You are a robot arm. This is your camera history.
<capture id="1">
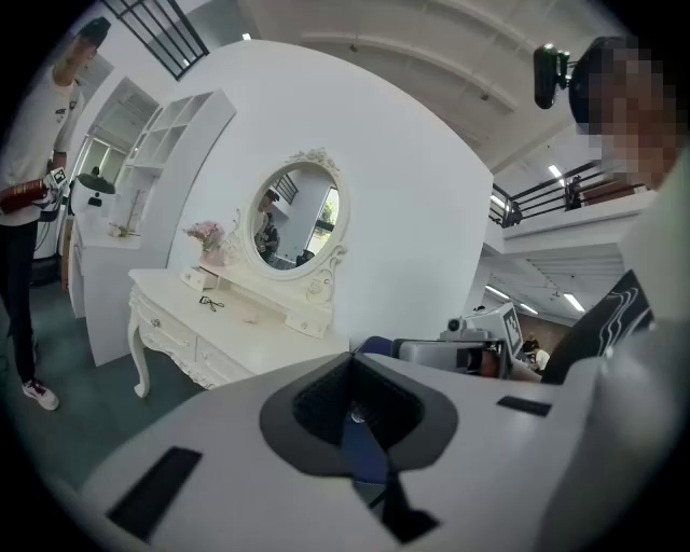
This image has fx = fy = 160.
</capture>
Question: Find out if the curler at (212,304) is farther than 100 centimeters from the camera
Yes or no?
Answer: no

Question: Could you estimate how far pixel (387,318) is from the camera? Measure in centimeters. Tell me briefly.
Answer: It's about 78.7 centimeters away.

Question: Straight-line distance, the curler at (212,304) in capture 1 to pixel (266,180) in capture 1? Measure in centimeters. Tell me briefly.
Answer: They're about 66.2 centimeters apart.

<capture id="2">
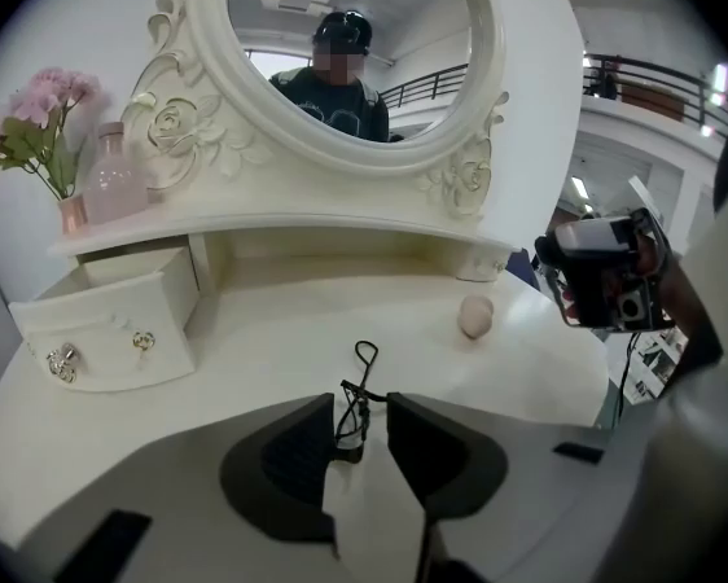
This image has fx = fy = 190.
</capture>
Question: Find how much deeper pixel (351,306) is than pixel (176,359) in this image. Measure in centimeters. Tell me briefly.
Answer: Close to 12.4 centimeters.

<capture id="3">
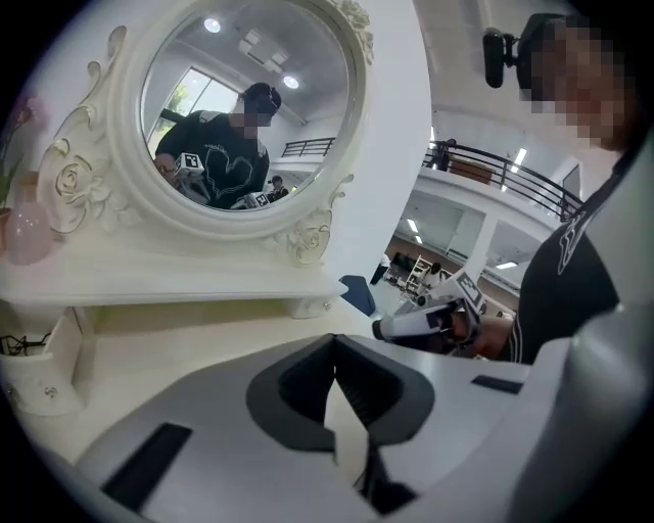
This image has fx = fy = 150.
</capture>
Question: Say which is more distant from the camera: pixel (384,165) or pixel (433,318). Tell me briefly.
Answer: Pixel (384,165) sits farther back.

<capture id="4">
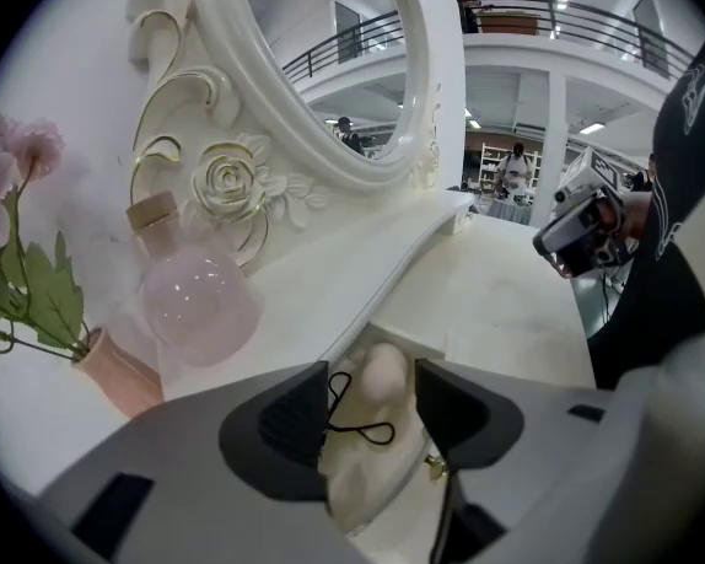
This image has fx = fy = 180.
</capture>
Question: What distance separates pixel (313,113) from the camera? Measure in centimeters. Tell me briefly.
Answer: I'd say 16.0 centimeters.

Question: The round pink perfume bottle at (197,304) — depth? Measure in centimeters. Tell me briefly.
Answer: Approximately 9.9 centimeters.

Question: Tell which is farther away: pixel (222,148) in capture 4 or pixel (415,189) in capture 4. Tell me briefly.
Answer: Pixel (415,189) in capture 4, I'd say.

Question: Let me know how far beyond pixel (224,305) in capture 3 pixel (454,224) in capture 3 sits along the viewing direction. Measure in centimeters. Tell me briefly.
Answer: Around 303.2 centimeters deeper.

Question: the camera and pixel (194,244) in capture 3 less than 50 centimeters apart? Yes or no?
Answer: yes

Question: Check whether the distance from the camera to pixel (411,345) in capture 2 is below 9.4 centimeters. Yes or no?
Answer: no

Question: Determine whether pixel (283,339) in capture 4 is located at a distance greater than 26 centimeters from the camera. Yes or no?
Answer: no

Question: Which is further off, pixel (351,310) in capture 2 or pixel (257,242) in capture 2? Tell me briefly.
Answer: Pixel (257,242) in capture 2.

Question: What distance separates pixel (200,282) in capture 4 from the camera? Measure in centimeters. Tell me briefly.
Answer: Depth: 10.3 centimeters.

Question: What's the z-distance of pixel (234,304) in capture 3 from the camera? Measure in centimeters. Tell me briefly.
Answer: Roughly 31.0 centimeters from the viewpoint.

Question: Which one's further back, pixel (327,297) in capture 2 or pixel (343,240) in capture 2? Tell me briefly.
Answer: pixel (343,240) in capture 2

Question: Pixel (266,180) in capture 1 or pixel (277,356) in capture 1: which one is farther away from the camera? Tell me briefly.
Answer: Pixel (266,180) in capture 1, it's more distant.

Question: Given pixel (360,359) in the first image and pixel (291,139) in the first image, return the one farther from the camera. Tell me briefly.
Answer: That's pixel (291,139) in the first image.

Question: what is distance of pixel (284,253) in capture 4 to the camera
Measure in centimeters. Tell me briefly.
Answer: Close to 21.5 centimeters.

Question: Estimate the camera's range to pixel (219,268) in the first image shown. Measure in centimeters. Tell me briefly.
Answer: 69.7 centimeters from the camera.

